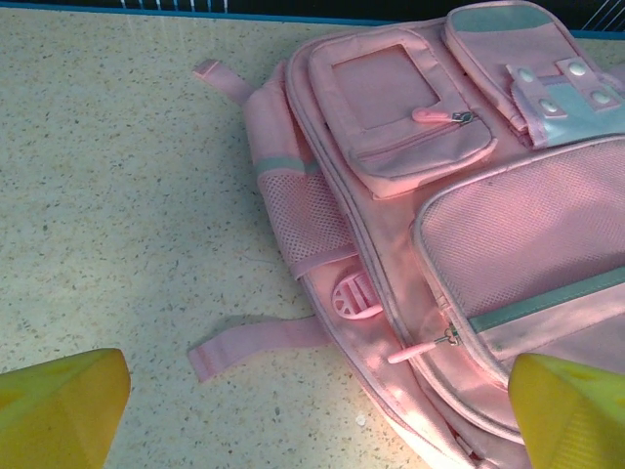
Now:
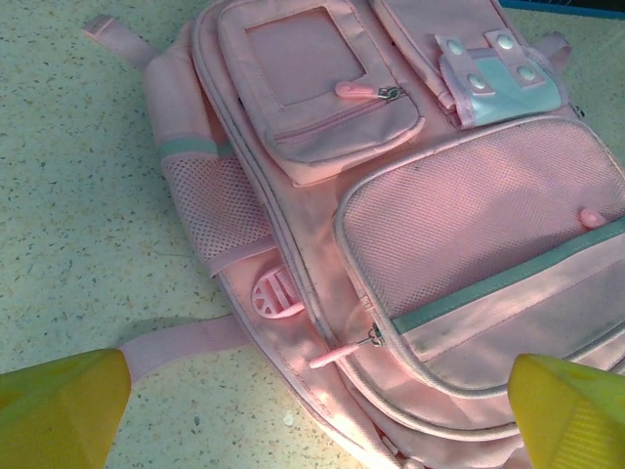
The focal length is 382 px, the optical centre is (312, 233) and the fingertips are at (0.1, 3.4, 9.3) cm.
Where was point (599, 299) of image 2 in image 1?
out of view
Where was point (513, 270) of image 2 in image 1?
[590, 280]
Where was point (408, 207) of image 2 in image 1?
[483, 218]
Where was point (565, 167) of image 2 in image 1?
out of view
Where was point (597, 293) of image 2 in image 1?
out of view
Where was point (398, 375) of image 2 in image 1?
[473, 377]
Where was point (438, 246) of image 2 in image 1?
[513, 255]
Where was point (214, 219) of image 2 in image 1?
[301, 227]
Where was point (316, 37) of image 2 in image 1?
[394, 70]
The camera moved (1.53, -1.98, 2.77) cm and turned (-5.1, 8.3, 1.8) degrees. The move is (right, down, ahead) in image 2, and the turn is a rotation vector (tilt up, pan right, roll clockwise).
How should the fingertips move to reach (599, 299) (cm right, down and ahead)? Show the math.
Same point in image 1: out of view, so can't triangulate
Depth by eye ≈ 23.4 cm
Right of the camera ≈ 17.9 cm
Down from the camera ≈ 4.1 cm
Offset = (right, down, depth) - fingertips = (17.9, 4.1, 23.4) - (0.1, 3.4, 9.3) = (17.8, 0.7, 14.1) cm
Would closing now pinch that exact spot? no
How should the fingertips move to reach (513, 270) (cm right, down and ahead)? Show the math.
Same point in image 1: (590, 280)
Lens distortion: small
Corrected for the turn = (590, 280) rotated by (5.1, -8.3, -1.8) degrees = (512, 236)
Parallax in y = 236 - 270 = -34 px
Pixels from centre = 236 - 233 = 3 px
Depth = (focal length × move down - pixels from centre × move ahead) / parallax = (382 × (-1.98) - 3 × 2.77) / (-34) = (-756.36 - 8.31) / (-34) = -764.67 / (-34) = 22.5 cm
Right of the camera ≈ 12.0 cm
Down from the camera ≈ 2.2 cm
Offset = (right, down, depth) - fingertips = (12.0, 2.2, 22.5) - (0.1, 3.4, 9.3) = (11.9, -1.2, 13.2) cm
Would closing now pinch that exact spot? no
